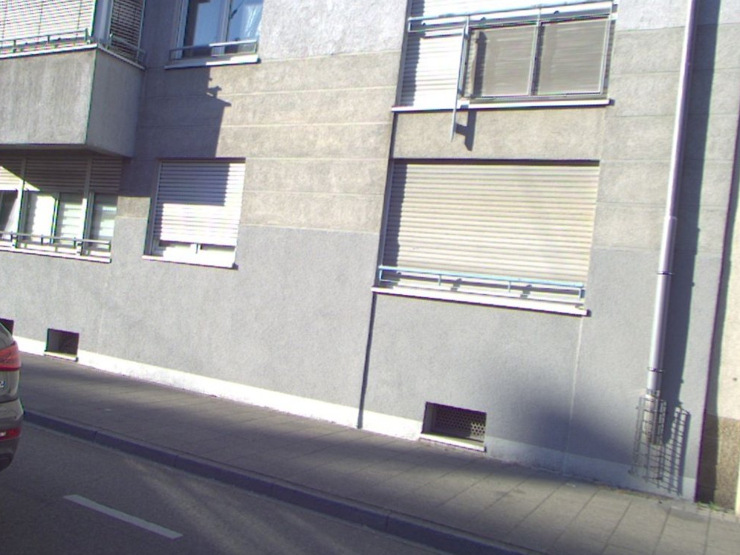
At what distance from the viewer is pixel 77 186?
430 inches

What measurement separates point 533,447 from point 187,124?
19.8 feet

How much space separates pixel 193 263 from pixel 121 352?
1.65m

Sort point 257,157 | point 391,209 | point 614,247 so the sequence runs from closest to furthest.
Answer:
point 614,247, point 391,209, point 257,157

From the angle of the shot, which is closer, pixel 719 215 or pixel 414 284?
pixel 719 215

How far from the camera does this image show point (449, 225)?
8.22 meters

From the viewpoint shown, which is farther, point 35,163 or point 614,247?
point 35,163

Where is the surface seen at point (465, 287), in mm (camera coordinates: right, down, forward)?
(1018, 107, 8059)

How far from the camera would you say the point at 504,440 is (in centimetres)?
760

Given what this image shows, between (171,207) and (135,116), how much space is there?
1.43 metres

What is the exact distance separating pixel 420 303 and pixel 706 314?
2.79 metres

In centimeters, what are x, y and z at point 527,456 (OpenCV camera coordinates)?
(156, 174, 750)

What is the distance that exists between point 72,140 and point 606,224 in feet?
22.5

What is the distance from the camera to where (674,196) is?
23.1ft

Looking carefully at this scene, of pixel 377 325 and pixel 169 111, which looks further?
pixel 169 111

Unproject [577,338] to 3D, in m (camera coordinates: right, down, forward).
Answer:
(2.03, 0.58, 7.43)

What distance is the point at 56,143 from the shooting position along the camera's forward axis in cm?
981

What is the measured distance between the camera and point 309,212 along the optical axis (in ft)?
29.2

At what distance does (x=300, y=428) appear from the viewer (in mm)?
8061

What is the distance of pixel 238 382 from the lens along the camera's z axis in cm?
915

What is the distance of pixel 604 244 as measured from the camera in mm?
7385

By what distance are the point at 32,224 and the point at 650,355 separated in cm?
932

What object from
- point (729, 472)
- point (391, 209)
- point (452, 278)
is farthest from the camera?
point (391, 209)
